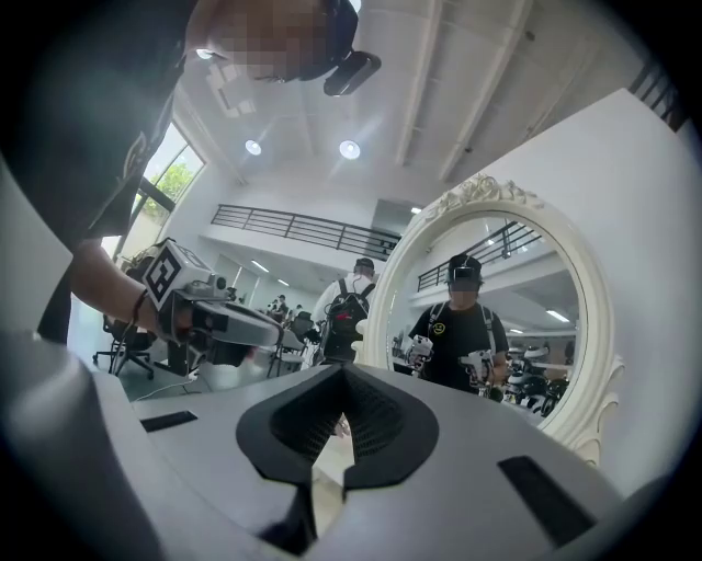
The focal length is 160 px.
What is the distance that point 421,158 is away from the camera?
13.665 ft

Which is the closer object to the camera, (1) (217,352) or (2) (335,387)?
(2) (335,387)

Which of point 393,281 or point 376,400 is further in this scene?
point 393,281

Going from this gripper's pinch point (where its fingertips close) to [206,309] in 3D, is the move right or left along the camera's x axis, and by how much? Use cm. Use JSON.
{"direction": "left", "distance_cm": 15.8}

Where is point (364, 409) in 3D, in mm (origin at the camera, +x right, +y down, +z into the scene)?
(11, 74, 79)

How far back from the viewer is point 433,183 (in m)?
4.72

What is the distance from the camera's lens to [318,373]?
9.4 cm

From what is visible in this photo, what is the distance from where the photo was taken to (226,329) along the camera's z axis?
16.2cm

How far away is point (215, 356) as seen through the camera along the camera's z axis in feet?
0.59

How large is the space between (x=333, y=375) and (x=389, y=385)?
0.117 feet

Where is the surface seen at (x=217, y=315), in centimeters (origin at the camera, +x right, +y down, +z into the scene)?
(-14.7, 4.2, 16.0)

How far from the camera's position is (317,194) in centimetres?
510.4

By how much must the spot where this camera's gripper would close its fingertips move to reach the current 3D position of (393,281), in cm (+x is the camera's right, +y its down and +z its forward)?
(14.0, -4.7, 34.8)

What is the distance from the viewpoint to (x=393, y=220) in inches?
196.56

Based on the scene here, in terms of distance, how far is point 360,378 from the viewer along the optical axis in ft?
0.28

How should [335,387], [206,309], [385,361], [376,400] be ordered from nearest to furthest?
1. [376,400]
2. [335,387]
3. [206,309]
4. [385,361]

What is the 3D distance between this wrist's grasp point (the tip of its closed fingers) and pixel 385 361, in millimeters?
344

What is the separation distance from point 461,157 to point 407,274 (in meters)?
5.65

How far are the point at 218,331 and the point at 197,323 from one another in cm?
3.2

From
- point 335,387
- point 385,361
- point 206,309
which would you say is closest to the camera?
point 335,387

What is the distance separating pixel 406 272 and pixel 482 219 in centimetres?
26.3

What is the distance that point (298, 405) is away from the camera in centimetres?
6.6

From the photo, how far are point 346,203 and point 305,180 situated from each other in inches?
67.30

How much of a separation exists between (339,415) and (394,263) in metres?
0.42

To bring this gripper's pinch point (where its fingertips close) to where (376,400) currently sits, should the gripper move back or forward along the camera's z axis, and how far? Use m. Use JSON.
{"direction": "back", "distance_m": 0.034}

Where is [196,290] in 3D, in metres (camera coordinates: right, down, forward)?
(-0.195, 0.016, 0.172)
